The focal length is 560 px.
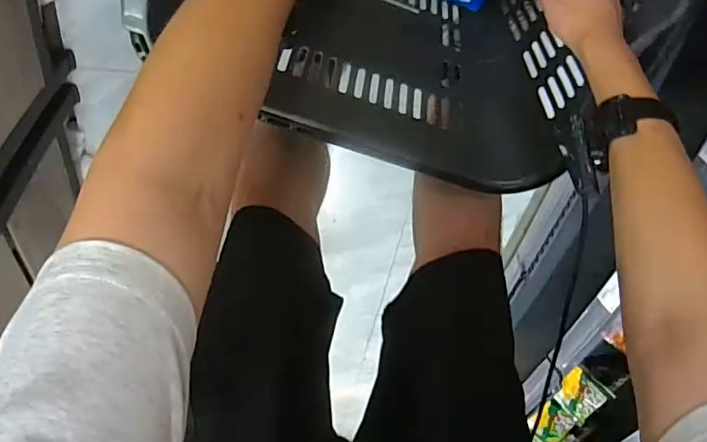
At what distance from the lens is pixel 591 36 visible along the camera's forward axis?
425mm

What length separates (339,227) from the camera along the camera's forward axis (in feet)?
4.771

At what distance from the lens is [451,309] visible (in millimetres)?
589

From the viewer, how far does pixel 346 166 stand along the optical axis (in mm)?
1376

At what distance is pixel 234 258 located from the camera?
1.849 ft

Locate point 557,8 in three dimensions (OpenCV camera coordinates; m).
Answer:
(0.182, -0.189, 0.449)

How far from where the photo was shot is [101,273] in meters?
0.207

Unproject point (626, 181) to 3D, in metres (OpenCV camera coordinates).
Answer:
(0.198, -0.028, 0.370)

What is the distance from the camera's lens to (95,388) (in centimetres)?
18.2

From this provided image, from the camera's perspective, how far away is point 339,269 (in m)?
1.537

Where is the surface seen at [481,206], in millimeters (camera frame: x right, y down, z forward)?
(156, -17, 668)

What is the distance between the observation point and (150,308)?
8.23 inches
